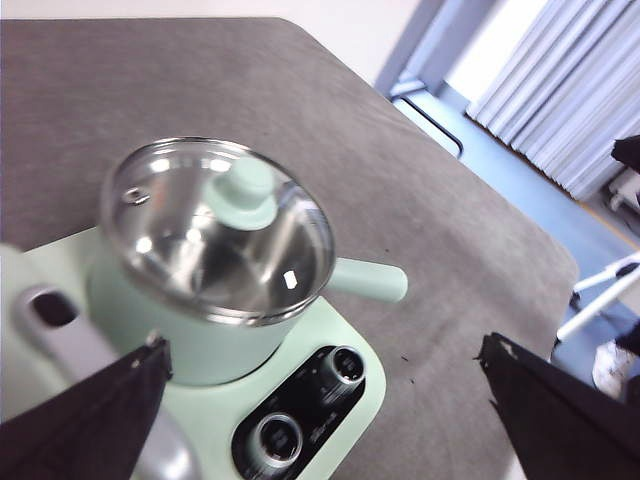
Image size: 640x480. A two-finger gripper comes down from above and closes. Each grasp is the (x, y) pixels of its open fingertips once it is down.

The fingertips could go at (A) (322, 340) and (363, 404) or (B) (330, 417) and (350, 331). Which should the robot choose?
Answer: B

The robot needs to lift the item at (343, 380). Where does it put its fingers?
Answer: [[334, 403], [348, 342]]

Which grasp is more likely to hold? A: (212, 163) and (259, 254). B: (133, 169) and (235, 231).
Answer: A

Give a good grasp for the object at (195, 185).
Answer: [[188, 166], [296, 230]]

